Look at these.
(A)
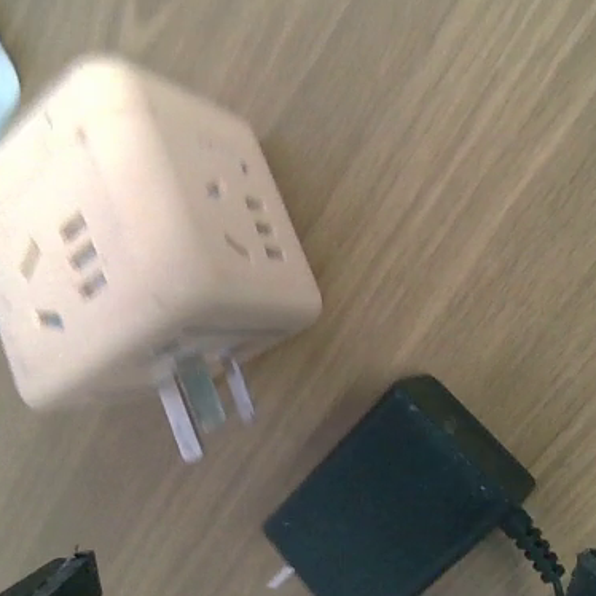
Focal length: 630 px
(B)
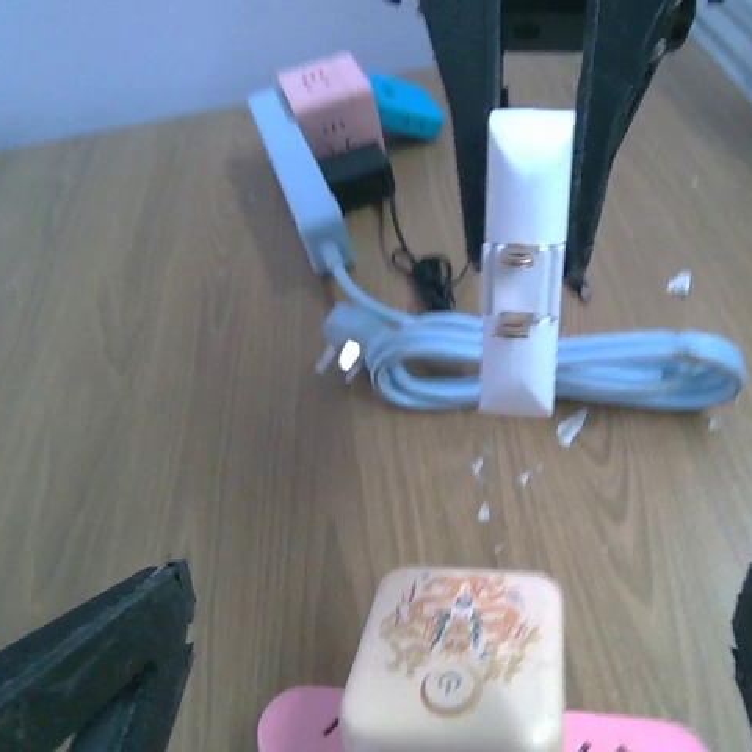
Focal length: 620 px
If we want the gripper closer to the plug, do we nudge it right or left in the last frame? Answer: right
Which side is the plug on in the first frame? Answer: left
